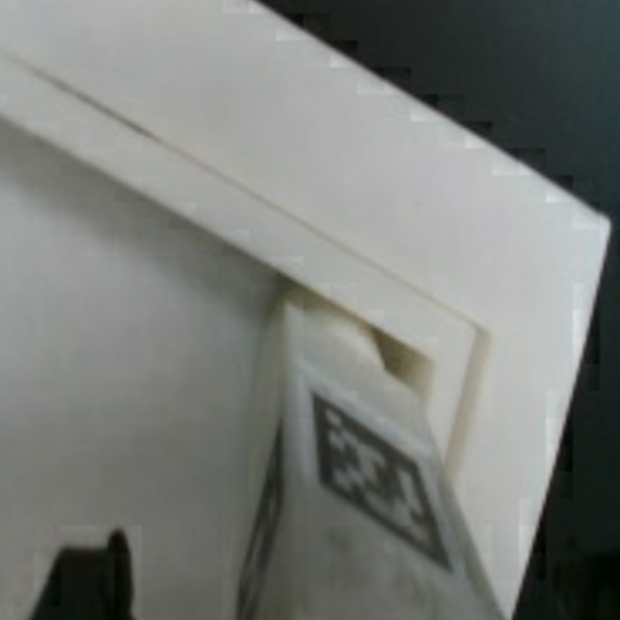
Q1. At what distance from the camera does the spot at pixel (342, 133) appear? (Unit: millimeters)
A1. 104 mm

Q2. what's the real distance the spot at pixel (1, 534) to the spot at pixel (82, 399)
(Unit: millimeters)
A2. 31 mm

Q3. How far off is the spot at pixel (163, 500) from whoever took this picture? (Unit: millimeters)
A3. 143 mm

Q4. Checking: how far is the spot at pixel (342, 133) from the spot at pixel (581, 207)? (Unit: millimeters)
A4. 50 mm

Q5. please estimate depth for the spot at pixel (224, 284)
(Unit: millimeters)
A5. 134 mm

